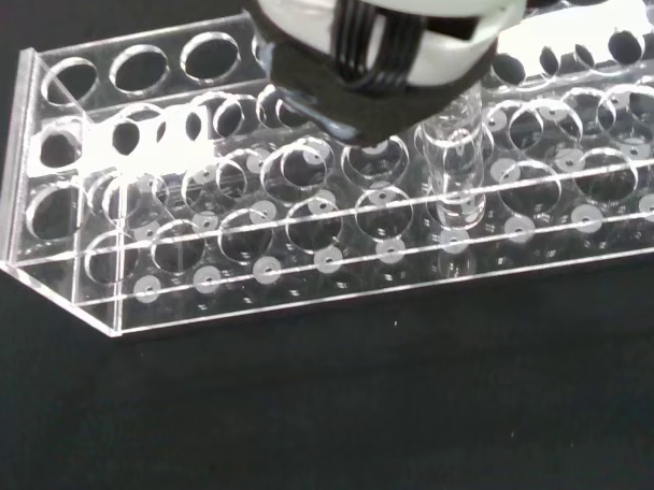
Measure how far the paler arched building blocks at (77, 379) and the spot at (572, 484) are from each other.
I can't tell, because I don't see any paler arched building blocks.
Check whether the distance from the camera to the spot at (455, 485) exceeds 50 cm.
no
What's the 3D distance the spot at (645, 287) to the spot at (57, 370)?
About 21.8 cm.
